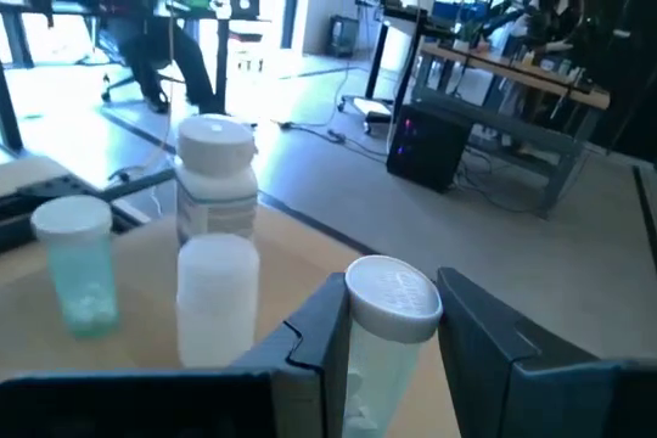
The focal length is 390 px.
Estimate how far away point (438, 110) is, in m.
2.657
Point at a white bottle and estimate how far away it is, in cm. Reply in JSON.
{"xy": [217, 298], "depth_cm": 15.8}
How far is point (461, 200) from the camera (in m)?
2.697
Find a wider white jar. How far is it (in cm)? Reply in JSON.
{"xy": [217, 172], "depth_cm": 20.5}
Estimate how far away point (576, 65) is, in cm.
258.8
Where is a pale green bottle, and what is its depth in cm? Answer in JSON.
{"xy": [76, 268], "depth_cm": 16.8}
